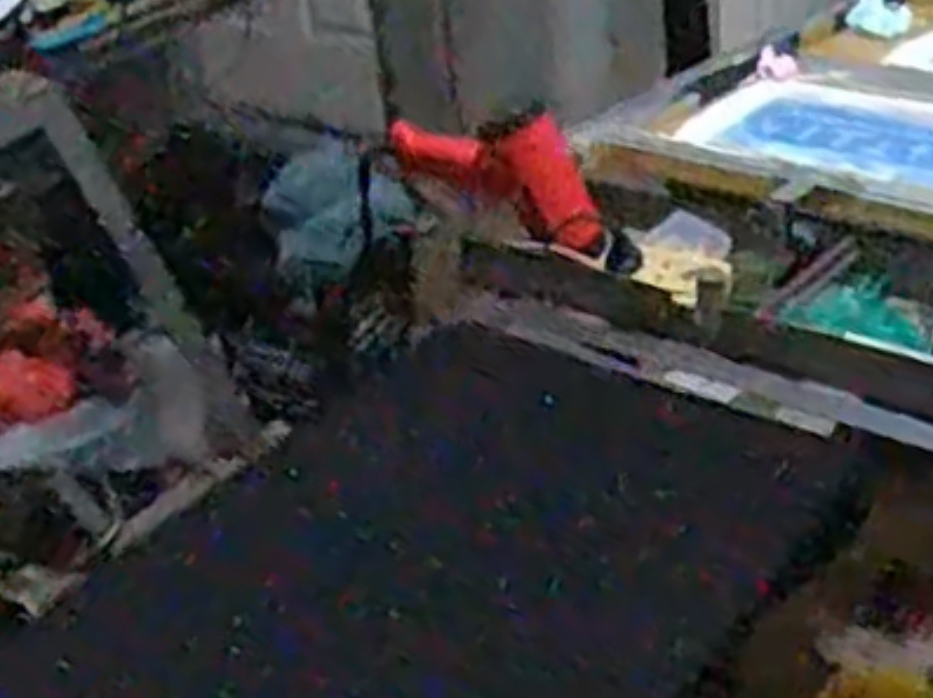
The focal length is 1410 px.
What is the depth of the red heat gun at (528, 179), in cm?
130.1
